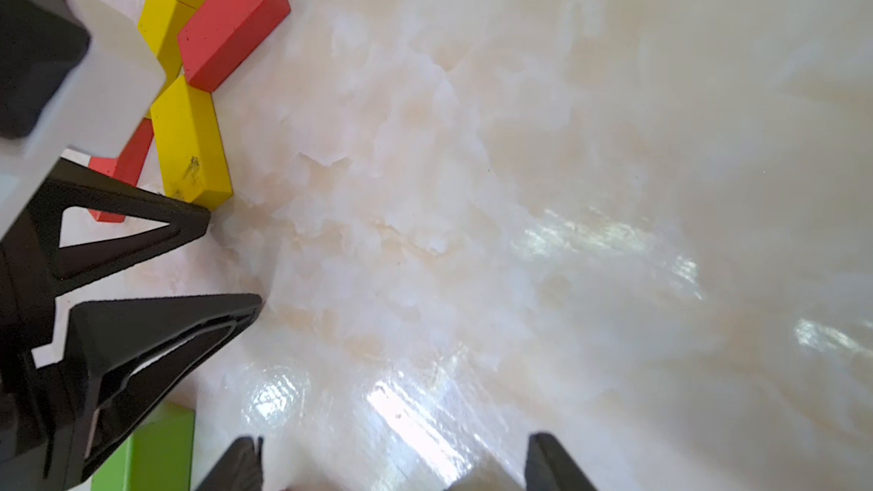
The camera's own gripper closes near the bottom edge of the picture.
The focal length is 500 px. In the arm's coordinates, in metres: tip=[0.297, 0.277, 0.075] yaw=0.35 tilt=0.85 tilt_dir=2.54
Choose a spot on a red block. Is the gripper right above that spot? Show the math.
Red block: at (243, 10)
Going straight down, the gripper lands at: (510, 403)
Error right in the image ~ -0.109 m
Error up in the image ~ 0.143 m
Image right, in the arm's axes = (cos(yaw), sin(yaw)) = (cos(0.35), sin(0.35)) = (0.939, 0.343)
Image up, in the arm's axes = (-sin(yaw), cos(yaw)) = (-0.343, 0.939)
Move = error right * image right + error up * image up = -0.109 * (0.939, 0.343) + 0.143 * (-0.343, 0.939) = (-0.151, 0.097) m
Goal = tip + move = (0.297, 0.277) + (-0.151, 0.097) = (0.146, 0.374) m
Length of the move = sqrt((-0.151)**2 + 0.097**2) = 0.179 m
Lined up (within 0.02 m)? 0.179 >= 0.02, so no
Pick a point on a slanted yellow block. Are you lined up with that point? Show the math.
Slanted yellow block: at (169, 13)
Going straight down, the gripper lands at: (510, 403)
Error right in the image ~ -0.169 m
Error up in the image ~ 0.159 m
Image right, in the arm's axes = (cos(yaw), sin(yaw)) = (cos(0.35), sin(0.35)) = (0.939, 0.343)
Image up, in the arm's axes = (-sin(yaw), cos(yaw)) = (-0.343, 0.939)
Move = error right * image right + error up * image up = -0.169 * (0.939, 0.343) + 0.159 * (-0.343, 0.939) = (-0.213, 0.091) m
Goal = tip + move = (0.297, 0.277) + (-0.213, 0.091) = (0.084, 0.368) m
Length of the move = sqrt((-0.213)**2 + 0.091**2) = 0.232 m
Lined up (within 0.02 m)? 0.232 >= 0.02, so no
